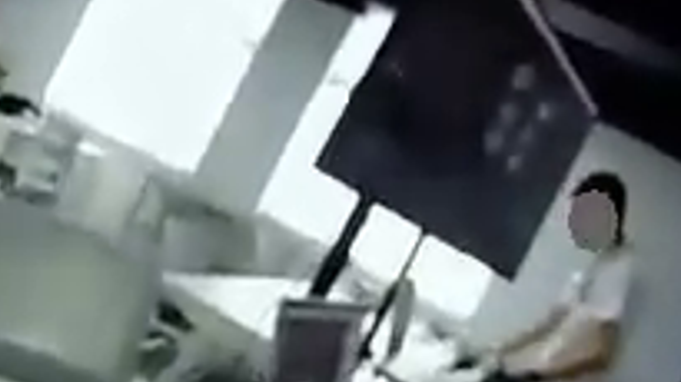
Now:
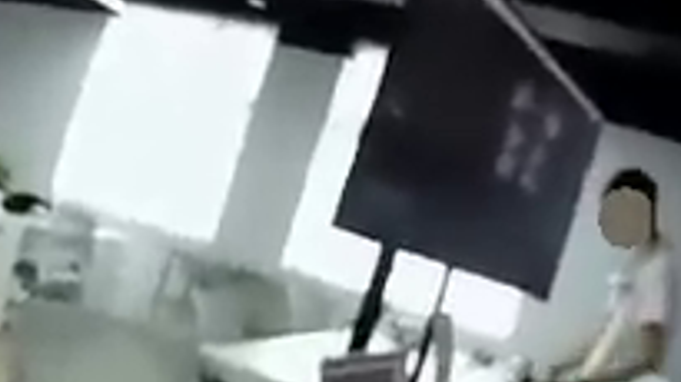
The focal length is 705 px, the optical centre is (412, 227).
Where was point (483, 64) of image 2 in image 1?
[489, 42]
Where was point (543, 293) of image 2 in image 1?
[509, 276]
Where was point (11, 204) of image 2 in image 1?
[1, 104]
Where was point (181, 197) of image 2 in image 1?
[168, 124]
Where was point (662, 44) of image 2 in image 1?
[669, 58]
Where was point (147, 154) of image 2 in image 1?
[144, 76]
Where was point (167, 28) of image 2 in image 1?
out of view
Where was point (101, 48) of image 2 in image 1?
out of view
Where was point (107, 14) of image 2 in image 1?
out of view
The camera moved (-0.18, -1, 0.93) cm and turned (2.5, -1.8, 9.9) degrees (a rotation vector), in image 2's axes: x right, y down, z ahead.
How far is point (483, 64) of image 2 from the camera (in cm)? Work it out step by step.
In image 1: (489, 42)
Lens distortion: small
With the camera's turn undone = (489, 42) rotated by (-2.5, 1.8, -9.9) degrees = (480, 62)
Parallax in x = 480 − 483 = -3 px, too small to triangulate
Depth by eye ≈ 88.5 cm
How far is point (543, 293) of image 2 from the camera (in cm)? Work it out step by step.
In image 1: (509, 276)
Lens distortion: small
With the camera's turn undone = (509, 276) rotated by (-2.5, 1.8, -9.9) degrees = (542, 288)
Parallax in y = 288 − 293 = -5 px, too small to triangulate
Depth by eye ≈ 121.6 cm
